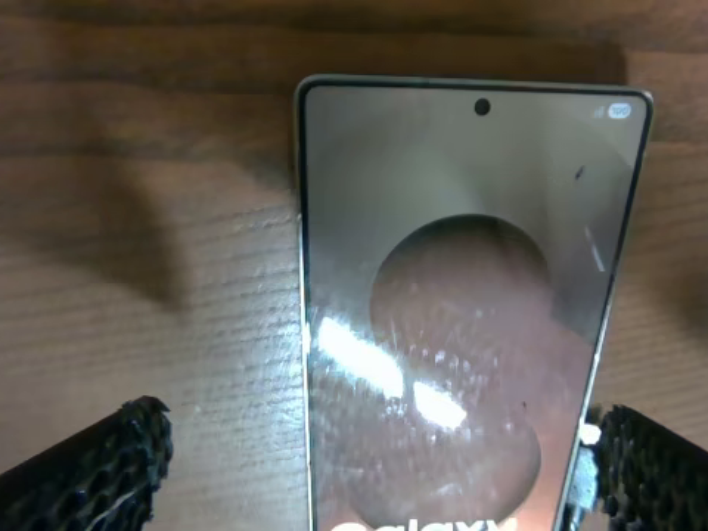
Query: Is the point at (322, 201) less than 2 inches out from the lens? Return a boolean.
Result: false
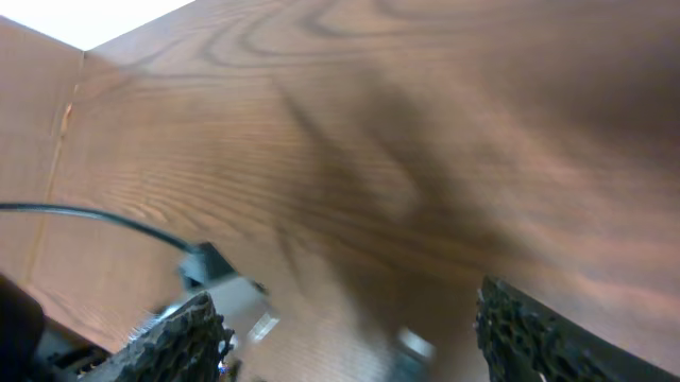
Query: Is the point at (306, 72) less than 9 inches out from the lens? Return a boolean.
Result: false
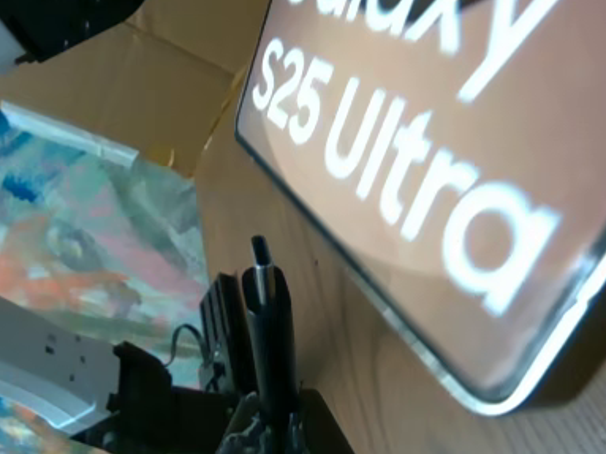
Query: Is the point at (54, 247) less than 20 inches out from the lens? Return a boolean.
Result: false
